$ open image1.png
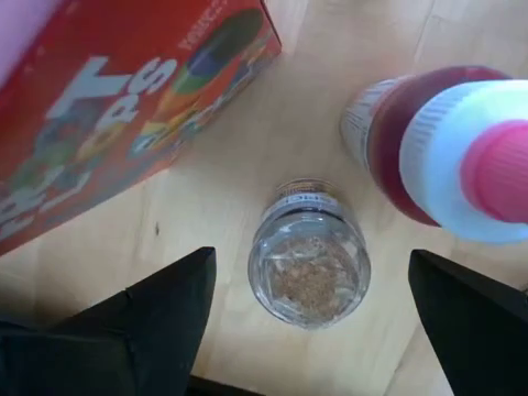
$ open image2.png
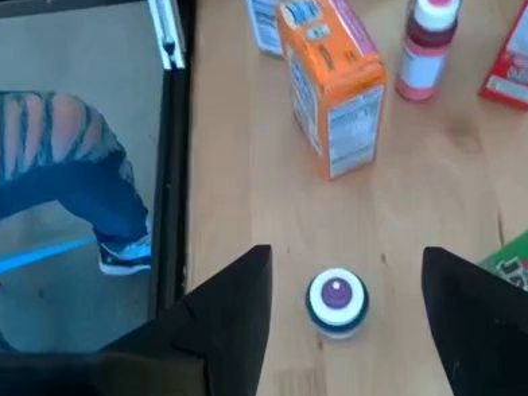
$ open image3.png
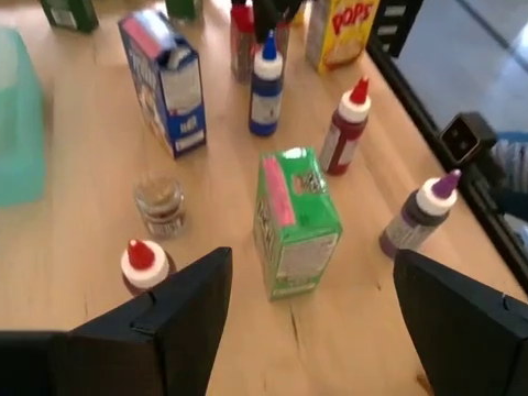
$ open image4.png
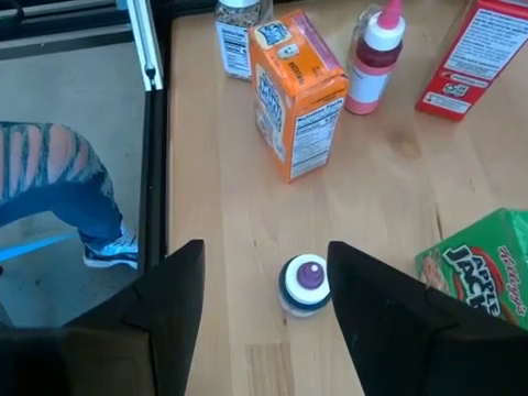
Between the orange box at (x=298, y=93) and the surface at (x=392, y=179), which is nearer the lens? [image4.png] The orange box at (x=298, y=93)
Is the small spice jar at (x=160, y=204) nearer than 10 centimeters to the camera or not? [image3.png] No
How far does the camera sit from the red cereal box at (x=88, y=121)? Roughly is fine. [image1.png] ~5 centimeters
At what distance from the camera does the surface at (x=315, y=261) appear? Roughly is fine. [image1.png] ~11 centimeters
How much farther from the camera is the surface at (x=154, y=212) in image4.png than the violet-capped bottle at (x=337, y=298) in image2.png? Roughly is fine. 12 centimeters
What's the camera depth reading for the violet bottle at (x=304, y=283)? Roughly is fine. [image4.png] ~20 centimeters
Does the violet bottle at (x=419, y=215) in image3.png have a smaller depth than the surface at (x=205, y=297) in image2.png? No
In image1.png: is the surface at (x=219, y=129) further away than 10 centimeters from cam Yes
